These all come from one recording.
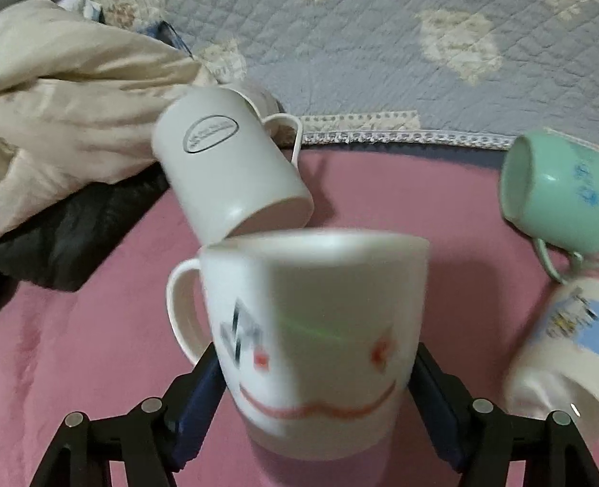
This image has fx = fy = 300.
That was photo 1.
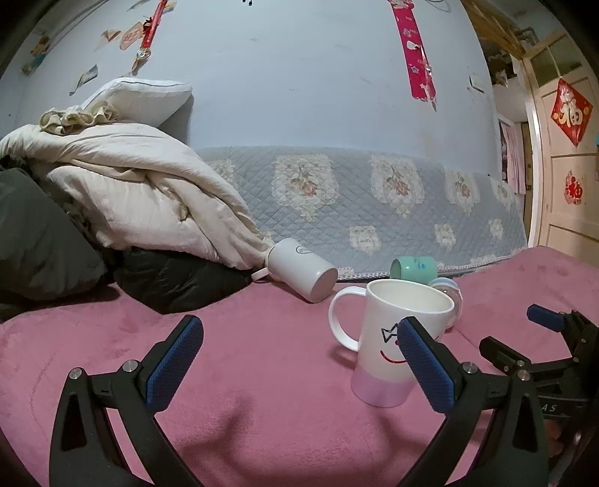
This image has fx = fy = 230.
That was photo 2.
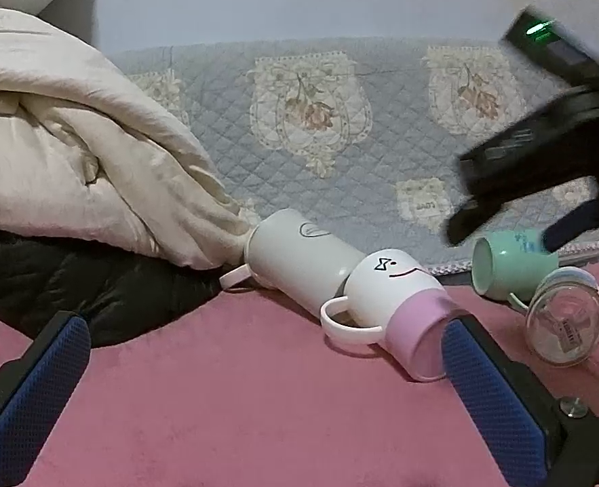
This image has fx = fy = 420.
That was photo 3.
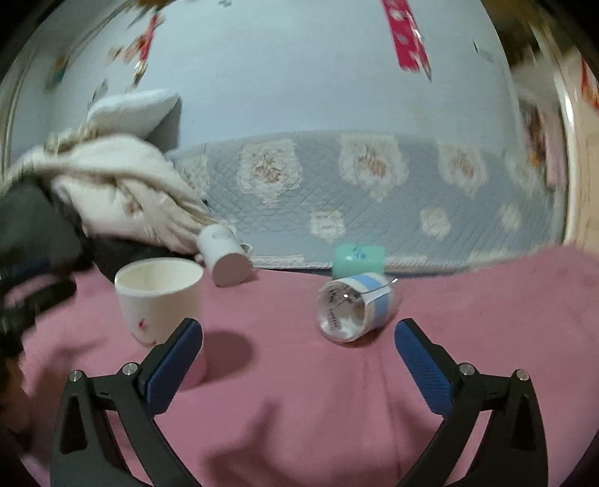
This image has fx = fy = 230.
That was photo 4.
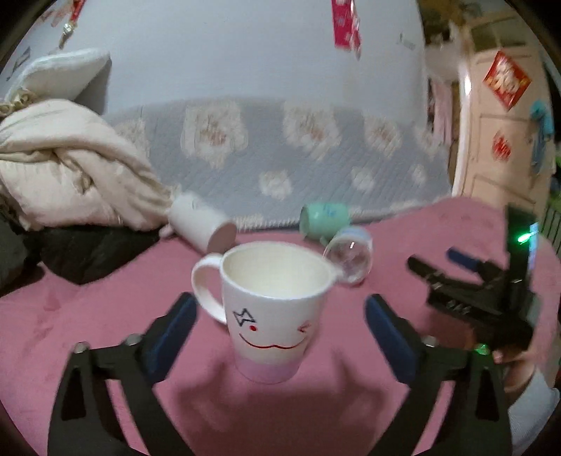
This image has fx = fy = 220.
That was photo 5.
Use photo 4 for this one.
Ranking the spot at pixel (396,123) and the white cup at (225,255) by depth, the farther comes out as the spot at pixel (396,123).
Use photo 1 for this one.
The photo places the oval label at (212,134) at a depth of 16cm.
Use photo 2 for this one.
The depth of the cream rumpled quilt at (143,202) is 30cm.
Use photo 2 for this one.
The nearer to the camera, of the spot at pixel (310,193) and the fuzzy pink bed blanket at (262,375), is the fuzzy pink bed blanket at (262,375).
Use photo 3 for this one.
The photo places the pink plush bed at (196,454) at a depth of 21cm.
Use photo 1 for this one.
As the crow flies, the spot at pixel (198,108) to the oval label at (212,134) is 3cm.
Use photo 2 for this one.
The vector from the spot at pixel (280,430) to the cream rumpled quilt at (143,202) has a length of 35cm.
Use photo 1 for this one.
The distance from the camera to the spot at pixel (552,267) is 16cm.
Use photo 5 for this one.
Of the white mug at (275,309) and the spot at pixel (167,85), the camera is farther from the spot at pixel (167,85).
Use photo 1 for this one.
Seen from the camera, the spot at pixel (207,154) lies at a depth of 16cm.
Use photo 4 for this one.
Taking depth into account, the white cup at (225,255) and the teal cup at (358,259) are 22cm apart.
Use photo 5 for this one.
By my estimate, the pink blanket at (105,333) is 16cm from the camera.
